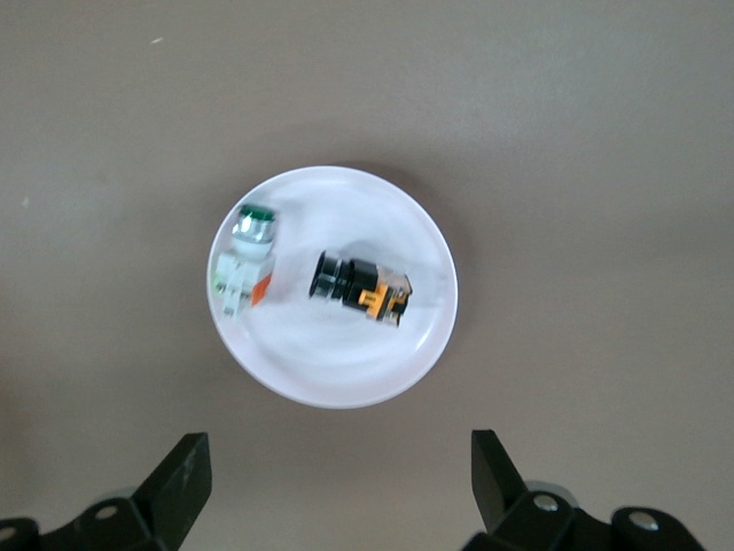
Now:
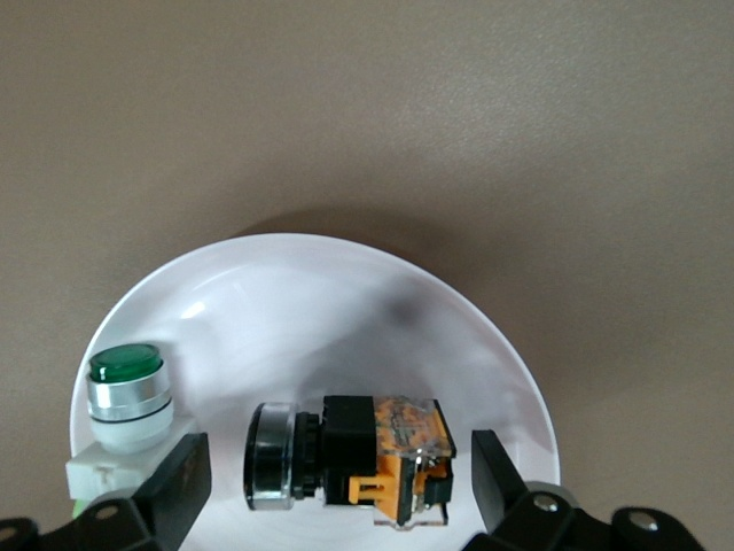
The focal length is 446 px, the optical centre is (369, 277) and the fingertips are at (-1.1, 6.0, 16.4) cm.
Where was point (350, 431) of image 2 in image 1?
[367, 271]
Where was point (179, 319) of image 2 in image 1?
[285, 200]
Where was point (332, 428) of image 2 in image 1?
[358, 269]
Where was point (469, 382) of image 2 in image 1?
[425, 270]
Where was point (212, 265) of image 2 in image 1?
[311, 176]
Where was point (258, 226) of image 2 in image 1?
[338, 162]
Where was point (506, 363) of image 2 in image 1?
[445, 264]
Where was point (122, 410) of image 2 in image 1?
[251, 235]
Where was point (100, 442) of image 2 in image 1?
[235, 249]
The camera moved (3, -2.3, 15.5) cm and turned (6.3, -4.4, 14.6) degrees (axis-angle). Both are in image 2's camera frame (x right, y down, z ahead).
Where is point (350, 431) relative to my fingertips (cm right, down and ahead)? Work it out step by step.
In image 1: (367, 271)
Lens distortion: small
With the camera's turn undone = (367, 271) rotated by (-6.3, 4.4, -14.6) degrees = (406, 316)
Shift in y = 316 - 431 = -115 px
Pixels from centre = 316 - 277 = 39 px
Depth = (focal length · move down - pixels from centre · move ahead) / shift = (446 · (-2.3) - 39 · 15.5) / (-115) = (-1025.8 - 604.5) / (-115) = -1630.3 / (-115) = 14.2 cm
Right of the camera = (x - centre x) · depth / focal length = (350 - 369) · 14.2 / 446 = -0.6 cm
Down from the camera = (y - centre y) · depth / focal length = (431 - 277) · 14.2 / 446 = 4.9 cm
From the fingertips = (right, down, depth) - fingertips = (-0.6, 4.9, 14.2) - (-1.1, 6.0, 16.4) = (0.5, -1.1, -2.2) cm
If I closed now, would that point be between the fingertips? maybe
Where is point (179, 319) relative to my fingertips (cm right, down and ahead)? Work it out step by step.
In image 1: (285, 200)
Lens distortion: small
With the camera's turn undone = (285, 200) rotated by (-6.3, 4.4, -14.6) degrees = (310, 269)
Shift in x = 310 - 179 = 131 px
Pixels from centre = 310 - 369 = -59 px
Depth = (focal length · move right - pixels from centre · move ahead) / shift = (446 · 3 - (-59) · 15.5) / 131 = (1338 - (-914.5)) / 131 = 2252.5 / 131 = 17.2 cm
Right of the camera = (x - centre x) · depth / focal length = (179 - 369) · 17.2 / 446 = -7.3 cm
Down from the camera = (y - centre y) · depth / focal length = (319 - 277) · 17.2 / 446 = 1.6 cm
From the fingertips = (right, down, depth) - fingertips = (-7.3, 1.6, 17.2) - (-1.1, 6.0, 16.4) = (-6.2, -4.4, 0.8) cm
If I closed now, would that point be between the fingertips? no
